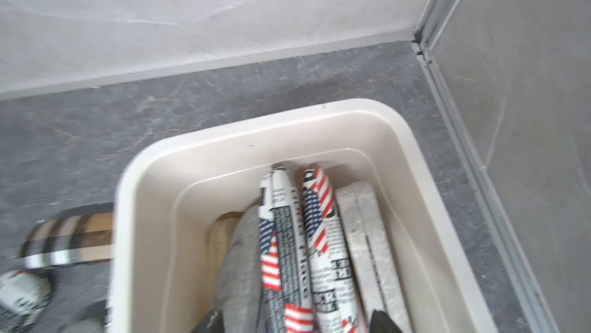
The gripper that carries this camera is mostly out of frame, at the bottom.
How far is the cream tub located at 142,176 laterally from where the fingertips are in centimetres? -> Left by 12.0 cm
Is the gripper going to be short of the cream tub located at 142,176 even after moving 4.3 cm in the direction it points? Return a boolean. -> True
